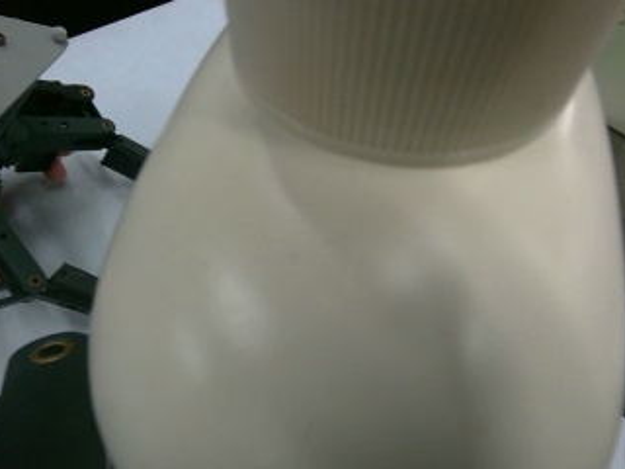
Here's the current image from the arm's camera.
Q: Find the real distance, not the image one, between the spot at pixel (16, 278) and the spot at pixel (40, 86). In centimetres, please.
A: About 10.4 centimetres, straight-line.
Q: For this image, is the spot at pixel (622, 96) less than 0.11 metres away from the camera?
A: Nope
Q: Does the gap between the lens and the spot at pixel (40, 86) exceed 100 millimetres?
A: Yep
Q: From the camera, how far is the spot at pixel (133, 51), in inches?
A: Maybe 14.0 inches.
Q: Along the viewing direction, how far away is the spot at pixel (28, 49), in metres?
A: Looks like 0.166 metres.
